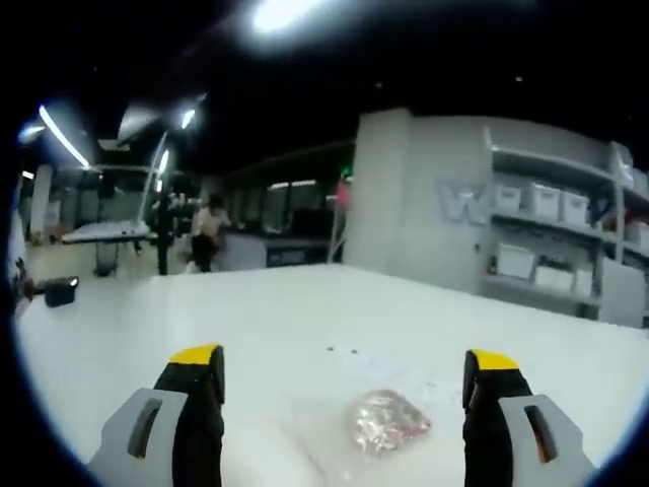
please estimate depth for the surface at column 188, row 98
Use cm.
30.4

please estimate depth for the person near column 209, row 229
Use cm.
251.3

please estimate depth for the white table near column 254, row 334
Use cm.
30.0

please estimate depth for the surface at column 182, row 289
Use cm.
40.4

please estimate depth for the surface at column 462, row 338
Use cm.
34.5

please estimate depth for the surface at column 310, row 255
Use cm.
256.4

